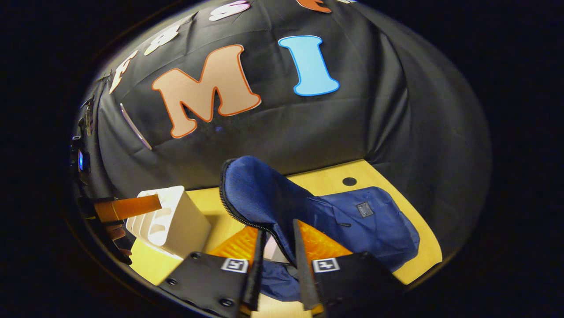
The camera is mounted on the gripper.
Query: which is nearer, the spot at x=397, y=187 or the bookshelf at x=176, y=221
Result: the bookshelf at x=176, y=221
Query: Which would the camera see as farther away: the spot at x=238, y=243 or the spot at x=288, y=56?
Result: the spot at x=288, y=56
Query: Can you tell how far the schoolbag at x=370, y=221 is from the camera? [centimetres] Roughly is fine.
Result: 25 cm
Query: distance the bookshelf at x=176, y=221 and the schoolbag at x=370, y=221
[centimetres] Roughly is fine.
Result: 48 cm
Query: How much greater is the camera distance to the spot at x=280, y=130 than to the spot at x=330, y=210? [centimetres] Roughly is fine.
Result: 16 cm
